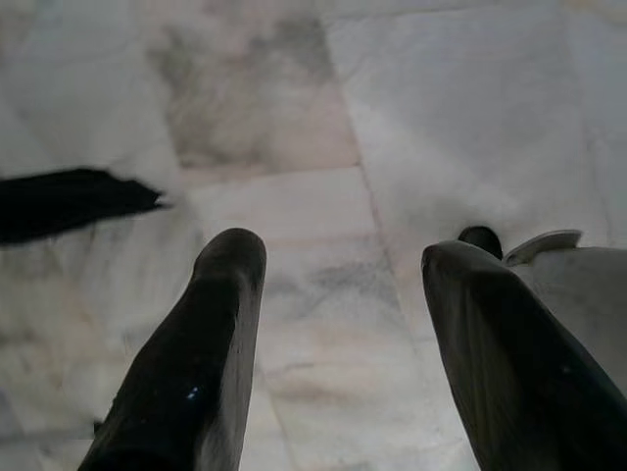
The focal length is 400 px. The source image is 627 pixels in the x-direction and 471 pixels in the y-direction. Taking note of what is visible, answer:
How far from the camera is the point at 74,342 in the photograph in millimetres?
850

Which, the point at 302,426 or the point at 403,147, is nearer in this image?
the point at 403,147

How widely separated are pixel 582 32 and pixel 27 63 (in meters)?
1.048

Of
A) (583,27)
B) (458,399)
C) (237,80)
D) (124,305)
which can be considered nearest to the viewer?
(458,399)

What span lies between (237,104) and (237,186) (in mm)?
138

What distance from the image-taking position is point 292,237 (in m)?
0.674

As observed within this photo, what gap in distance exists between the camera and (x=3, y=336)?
89.1 cm

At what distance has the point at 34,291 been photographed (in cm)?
86.2

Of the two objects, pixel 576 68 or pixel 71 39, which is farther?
pixel 71 39

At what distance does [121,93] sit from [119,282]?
1.230 feet

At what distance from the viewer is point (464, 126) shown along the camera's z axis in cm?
59.5

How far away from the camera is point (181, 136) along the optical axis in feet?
2.340

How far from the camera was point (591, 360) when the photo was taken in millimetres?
61

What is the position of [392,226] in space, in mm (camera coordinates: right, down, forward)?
(120, -17, 635)

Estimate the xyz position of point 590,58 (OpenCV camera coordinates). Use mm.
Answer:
(383, -251, 554)

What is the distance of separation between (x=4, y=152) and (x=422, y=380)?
99.4cm

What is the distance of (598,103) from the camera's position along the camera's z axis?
559 mm

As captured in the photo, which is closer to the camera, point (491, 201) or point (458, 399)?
point (458, 399)

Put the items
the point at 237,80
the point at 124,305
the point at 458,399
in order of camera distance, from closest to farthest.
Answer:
the point at 458,399
the point at 237,80
the point at 124,305

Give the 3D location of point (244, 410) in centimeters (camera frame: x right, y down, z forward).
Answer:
(-1.5, 3.5, 8.1)

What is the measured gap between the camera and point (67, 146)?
0.841m

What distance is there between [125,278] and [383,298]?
1.700ft

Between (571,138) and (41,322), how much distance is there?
1.066 m
